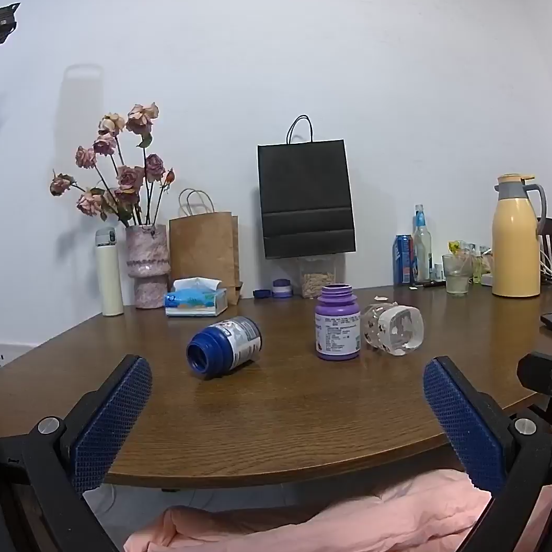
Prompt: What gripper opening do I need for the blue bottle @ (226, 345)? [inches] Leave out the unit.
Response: 2.4

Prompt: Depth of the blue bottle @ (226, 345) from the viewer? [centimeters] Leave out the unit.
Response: 37.4

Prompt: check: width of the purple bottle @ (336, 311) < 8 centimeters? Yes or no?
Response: yes

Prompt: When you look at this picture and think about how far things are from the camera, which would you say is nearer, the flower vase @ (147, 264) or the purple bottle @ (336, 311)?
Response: purple bottle

